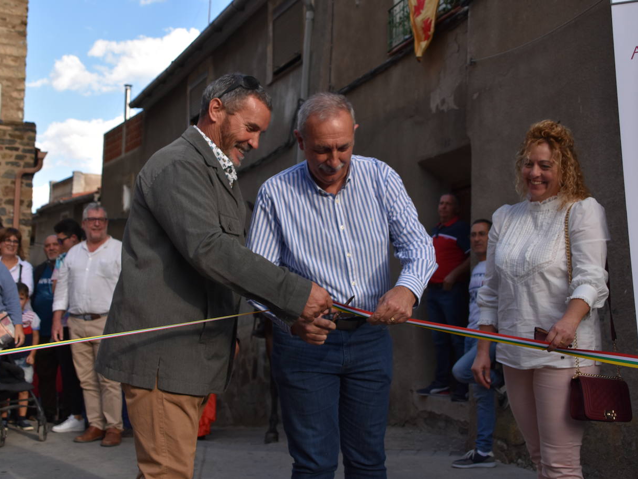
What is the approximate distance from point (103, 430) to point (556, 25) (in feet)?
17.6

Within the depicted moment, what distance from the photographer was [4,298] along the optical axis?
662cm

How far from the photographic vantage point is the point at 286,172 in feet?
10.7

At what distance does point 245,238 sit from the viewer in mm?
3128

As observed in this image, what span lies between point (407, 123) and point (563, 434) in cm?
540

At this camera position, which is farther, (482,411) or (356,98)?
(356,98)

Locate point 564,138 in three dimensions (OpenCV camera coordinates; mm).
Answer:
(1110, -458, 3333)

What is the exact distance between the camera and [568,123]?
5296mm

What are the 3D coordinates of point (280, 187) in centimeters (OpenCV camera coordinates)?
(-17, -23, 319)

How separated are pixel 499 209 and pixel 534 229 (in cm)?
28

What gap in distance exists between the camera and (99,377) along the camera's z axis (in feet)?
22.5

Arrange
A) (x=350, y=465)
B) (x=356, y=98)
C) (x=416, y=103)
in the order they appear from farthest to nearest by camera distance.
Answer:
1. (x=356, y=98)
2. (x=416, y=103)
3. (x=350, y=465)

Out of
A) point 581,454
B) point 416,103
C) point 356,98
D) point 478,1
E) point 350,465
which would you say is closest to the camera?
point 350,465

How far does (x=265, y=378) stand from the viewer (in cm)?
1040

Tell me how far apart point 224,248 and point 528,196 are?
164cm

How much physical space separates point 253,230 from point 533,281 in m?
1.25

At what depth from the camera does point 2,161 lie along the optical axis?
1483 cm

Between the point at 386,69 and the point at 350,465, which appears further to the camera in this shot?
the point at 386,69

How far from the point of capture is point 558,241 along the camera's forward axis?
323cm

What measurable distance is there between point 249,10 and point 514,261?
1082 centimetres

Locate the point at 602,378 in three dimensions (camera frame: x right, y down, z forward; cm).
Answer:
(116, 57, 302)

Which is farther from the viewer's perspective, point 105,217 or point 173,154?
point 105,217

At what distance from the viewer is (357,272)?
3054mm
